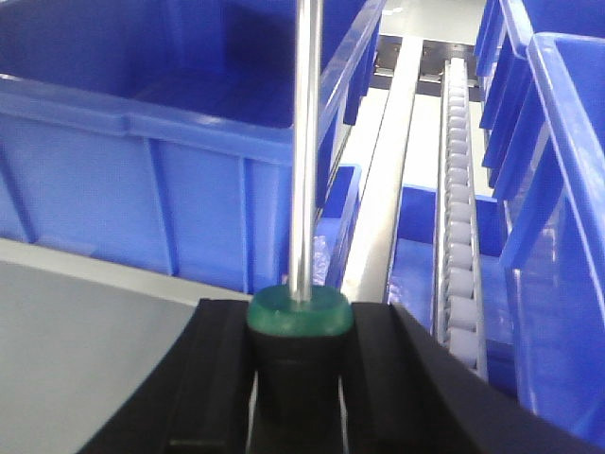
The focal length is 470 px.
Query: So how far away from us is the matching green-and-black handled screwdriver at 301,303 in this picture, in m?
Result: 0.110 meters.
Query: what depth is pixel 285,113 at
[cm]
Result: 68.1 centimeters.
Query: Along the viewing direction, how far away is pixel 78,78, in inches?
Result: 22.4 inches.
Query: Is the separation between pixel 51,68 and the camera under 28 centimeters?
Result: No.
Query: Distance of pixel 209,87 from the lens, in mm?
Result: 728 millimeters.
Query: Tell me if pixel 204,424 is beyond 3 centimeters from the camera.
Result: Yes.
